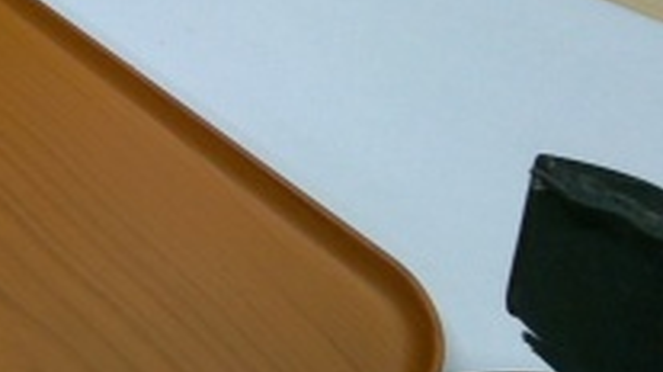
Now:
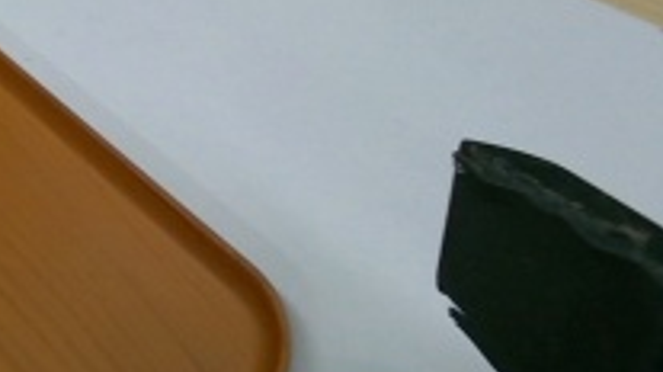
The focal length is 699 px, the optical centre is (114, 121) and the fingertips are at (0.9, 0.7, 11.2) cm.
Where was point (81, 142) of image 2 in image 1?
[200, 140]
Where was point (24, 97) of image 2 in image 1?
[136, 97]
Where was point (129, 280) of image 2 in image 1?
[265, 273]
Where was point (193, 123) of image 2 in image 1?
[305, 125]
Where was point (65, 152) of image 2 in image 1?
[183, 150]
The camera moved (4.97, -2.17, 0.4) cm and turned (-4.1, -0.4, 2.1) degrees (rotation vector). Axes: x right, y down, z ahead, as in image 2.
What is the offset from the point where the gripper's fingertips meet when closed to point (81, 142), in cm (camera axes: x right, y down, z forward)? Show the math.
In image 1: (200, 140)
Lens distortion: small
With the camera's turn undone = (200, 140) rotated by (4.1, 0.4, -2.1) degrees = (205, 87)
Disparity in x = 205 - 81 = 124 px
Pixels from centre = 205 - 114 = 91 px
Depth = (focal length * move right - pixels from centre * move ahead) / disparity = (699 * 4.97 - 91 * 0.4) / 124 = (3474.03 - 36.4) / 124 = 3437.63 / 124 = 27.7 cm
Right of the camera = (x - centre x) * depth / focal length = (81 - 114) * 27.7 / 699 = -1.3 cm
Down from the camera = (y - centre y) * depth / focal length = (142 - 121) * 27.7 / 699 = 0.8 cm
From the fingertips = (right, down, depth) - fingertips = (-1.3, 0.8, 27.7) - (0.9, 0.7, 11.2) = (-2.2, 0.1, 16.5) cm
Is that point where the fingertips would close? no
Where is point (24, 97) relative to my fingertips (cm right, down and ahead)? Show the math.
In image 1: (136, 97)
Lens distortion: small
With the camera's turn undone = (136, 97) rotated by (4.1, 0.4, -2.1) degrees = (139, 46)
Disparity in x = 139 - 24 = 115 px
Pixels from centre = 139 - 114 = 25 px
Depth = (focal length * move right - pixels from centre * move ahead) / disparity = (699 * 4.97 - 25 * 0.4) / 115 = (3474.03 - 10) / 115 = 3464.03 / 115 = 30.1 cm
Right of the camera = (x - centre x) * depth / focal length = (24 - 114) * 30.1 / 699 = -3.9 cm
Down from the camera = (y - centre y) * depth / focal length = (97 - 121) * 30.1 / 699 = -1.0 cm
From the fingertips = (right, down, depth) - fingertips = (-3.9, -1.0, 30.1) - (0.9, 0.7, 11.2) = (-4.8, -1.7, 18.9) cm
Is that point where the fingertips would close? no
